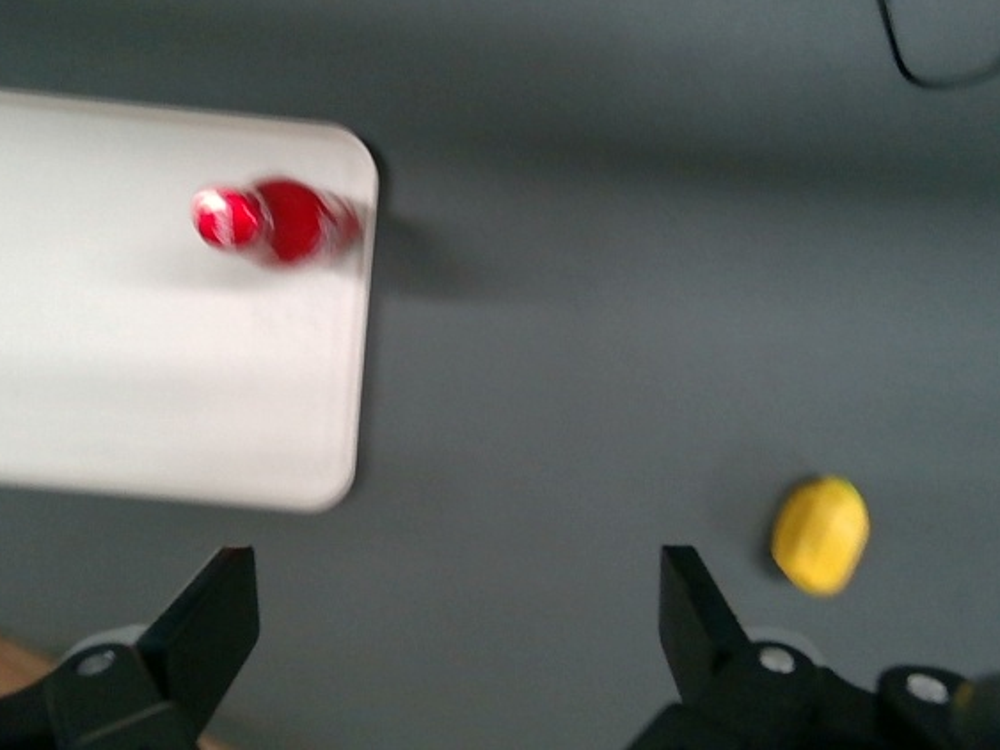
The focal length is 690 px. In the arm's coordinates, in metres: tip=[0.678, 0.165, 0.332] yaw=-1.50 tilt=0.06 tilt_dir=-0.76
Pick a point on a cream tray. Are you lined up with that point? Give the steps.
Cream tray: at (77, 342)
Spot straight below the gripper: (462, 355)
Error right in the image ≈ -0.275 m
Error up in the image ≈ 0.018 m
Image right, in the arm's axes = (cos(yaw), sin(yaw)) = (cos(-1.50), sin(-1.50)) = (0.071, -0.997)
Image up, in the arm's axes = (-sin(yaw), cos(yaw)) = (0.997, 0.071)
Move = error right × image right + error up × image up = -0.275 × (0.071, -0.997) + 0.018 × (0.997, 0.071) = (-0.002, 0.275) m
Target = tip + move = (0.678, 0.165) + (-0.002, 0.275) = (0.676, 0.440) m
Distance to move = √((-0.002)² + 0.275²) = 0.275 m
Lined up (within 0.02 m)? 0.275 ≥ 0.02, so no
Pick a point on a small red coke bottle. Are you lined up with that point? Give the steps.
Small red coke bottle: at (270, 223)
Spot straight below the gripper: (462, 355)
Error right in the image ≈ -0.090 m
Error up in the image ≈ 0.089 m
Image right, in the arm's axes = (cos(yaw), sin(yaw)) = (cos(-1.50), sin(-1.50)) = (0.071, -0.997)
Image up, in the arm's axes = (-sin(yaw), cos(yaw)) = (0.997, 0.071)
Move = error right × image right + error up × image up = -0.090 × (0.071, -0.997) + 0.089 × (0.997, 0.071) = (0.082, 0.096) m
Target = tip + move = (0.678, 0.165) + (0.082, 0.096) = (0.760, 0.261) m
Distance to move = √(0.082² + 0.096²) = 0.126 m
Lined up (within 0.02 m)? 0.126 ≥ 0.02, so no
